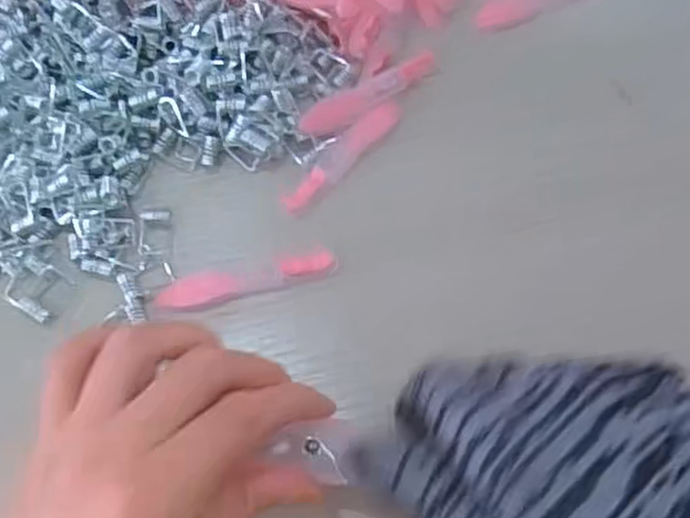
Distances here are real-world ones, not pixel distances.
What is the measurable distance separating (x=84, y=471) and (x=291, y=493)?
0.070 meters

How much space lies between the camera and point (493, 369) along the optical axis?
0.787 feet

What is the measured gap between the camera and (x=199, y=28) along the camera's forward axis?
0.344m

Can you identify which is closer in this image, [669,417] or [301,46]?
[669,417]

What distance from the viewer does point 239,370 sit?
248 mm

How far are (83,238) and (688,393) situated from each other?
24.8 centimetres

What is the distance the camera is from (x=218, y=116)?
334 millimetres

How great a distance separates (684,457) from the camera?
213mm

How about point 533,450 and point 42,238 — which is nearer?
point 533,450

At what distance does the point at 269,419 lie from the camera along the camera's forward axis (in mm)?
235

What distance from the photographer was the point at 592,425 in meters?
0.210

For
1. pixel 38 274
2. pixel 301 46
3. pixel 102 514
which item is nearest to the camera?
pixel 102 514

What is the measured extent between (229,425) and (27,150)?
18.3 centimetres

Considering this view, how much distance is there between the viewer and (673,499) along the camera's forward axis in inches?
8.06

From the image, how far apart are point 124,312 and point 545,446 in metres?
0.184

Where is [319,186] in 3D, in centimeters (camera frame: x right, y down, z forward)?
(-1.1, -3.3, 32.8)

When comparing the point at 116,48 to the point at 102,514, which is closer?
the point at 102,514

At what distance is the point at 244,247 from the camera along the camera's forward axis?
1.061ft

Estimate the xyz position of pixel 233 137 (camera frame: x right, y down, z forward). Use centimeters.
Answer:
(-5.1, -5.6, 32.9)

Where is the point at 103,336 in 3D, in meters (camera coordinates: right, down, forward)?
(-0.082, 0.026, 0.245)

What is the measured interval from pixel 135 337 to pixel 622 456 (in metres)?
0.159

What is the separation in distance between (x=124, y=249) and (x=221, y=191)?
5.1 centimetres

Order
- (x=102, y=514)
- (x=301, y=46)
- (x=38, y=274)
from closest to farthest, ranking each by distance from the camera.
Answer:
(x=102, y=514)
(x=38, y=274)
(x=301, y=46)
